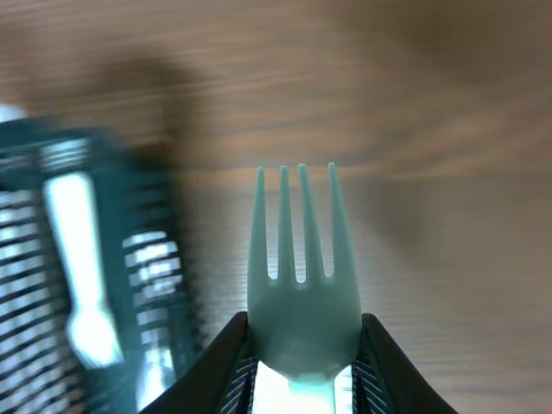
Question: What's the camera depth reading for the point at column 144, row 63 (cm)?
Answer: 29.4 centimetres

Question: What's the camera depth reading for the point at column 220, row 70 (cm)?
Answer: 28.3 centimetres

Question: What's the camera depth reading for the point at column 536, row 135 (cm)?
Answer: 24.2 centimetres

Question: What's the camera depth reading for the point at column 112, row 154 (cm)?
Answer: 30.3 centimetres

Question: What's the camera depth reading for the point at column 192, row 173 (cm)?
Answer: 29.5 centimetres

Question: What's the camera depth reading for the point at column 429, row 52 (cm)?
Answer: 25.2 centimetres

